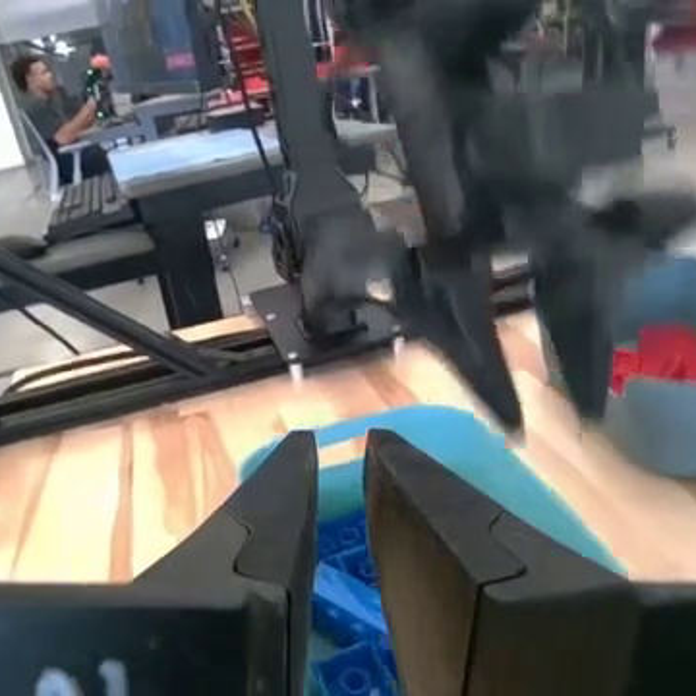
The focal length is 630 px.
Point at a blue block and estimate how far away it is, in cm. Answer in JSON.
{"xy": [347, 615], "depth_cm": 32.8}
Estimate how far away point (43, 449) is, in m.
0.585
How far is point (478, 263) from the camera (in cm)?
27.6
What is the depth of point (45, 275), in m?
0.549
